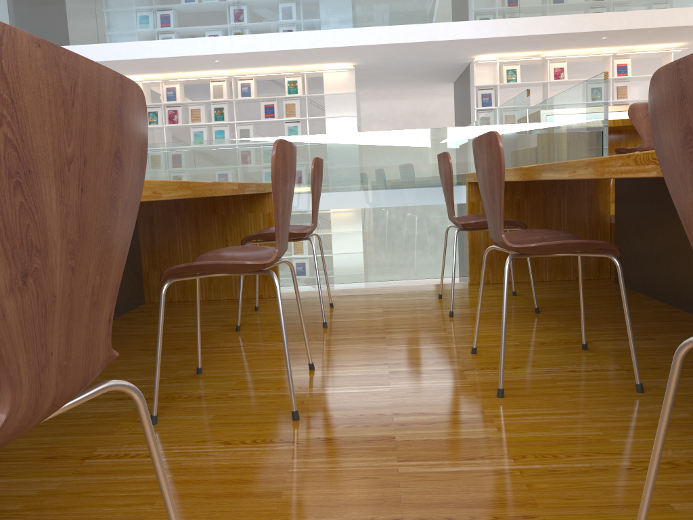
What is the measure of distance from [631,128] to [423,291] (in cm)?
258

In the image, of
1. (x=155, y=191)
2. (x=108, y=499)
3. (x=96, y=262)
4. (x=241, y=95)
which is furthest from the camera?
(x=241, y=95)

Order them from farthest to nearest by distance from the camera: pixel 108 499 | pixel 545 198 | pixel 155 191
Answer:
pixel 545 198, pixel 155 191, pixel 108 499

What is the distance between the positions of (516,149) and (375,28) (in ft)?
16.2

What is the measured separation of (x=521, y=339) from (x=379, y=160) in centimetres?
146

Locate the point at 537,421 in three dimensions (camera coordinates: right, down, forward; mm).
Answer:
(447, 379, 1408)

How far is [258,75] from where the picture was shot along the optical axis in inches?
349

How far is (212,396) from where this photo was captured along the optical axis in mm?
1693

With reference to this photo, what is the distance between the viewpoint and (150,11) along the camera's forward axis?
7.79 meters

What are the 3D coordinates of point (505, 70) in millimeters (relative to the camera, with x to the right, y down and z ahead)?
(2346, -2784, 8834)

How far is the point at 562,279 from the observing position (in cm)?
327

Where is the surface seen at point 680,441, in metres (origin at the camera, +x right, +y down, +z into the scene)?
(0.71, 0.38, 1.27)

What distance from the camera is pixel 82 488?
46.9 inches

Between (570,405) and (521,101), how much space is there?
3991mm

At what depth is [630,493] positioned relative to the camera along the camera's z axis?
3.51ft

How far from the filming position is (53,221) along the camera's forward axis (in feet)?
1.59

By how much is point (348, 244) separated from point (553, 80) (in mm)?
6663

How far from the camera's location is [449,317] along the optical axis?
8.31 feet

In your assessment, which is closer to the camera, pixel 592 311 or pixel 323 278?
pixel 592 311

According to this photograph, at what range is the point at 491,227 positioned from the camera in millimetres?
1755

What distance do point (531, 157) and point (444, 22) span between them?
5.04 meters

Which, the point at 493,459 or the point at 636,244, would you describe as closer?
the point at 493,459

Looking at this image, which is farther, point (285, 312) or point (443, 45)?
point (443, 45)
